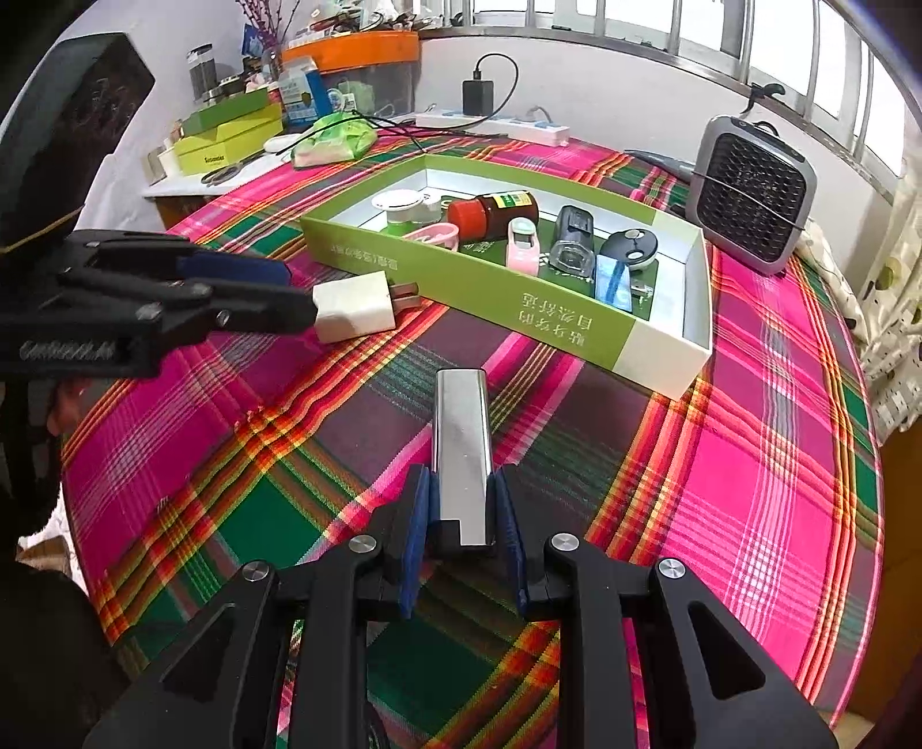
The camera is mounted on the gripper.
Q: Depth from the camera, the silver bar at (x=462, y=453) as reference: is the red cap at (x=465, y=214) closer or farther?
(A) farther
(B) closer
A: (A)
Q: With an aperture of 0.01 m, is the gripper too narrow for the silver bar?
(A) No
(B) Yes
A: (B)
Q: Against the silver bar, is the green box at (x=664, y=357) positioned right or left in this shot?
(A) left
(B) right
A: (B)
